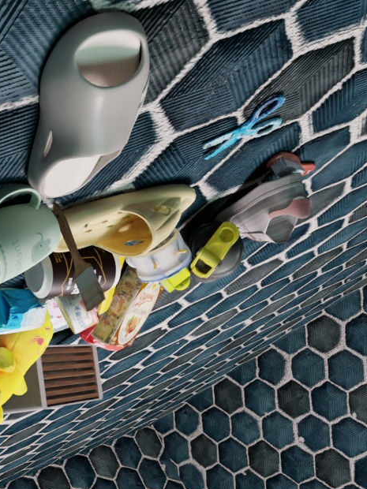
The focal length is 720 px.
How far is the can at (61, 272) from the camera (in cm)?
104.2
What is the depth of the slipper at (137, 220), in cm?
102.3
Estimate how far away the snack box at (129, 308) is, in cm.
131.6
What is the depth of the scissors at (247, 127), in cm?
97.8
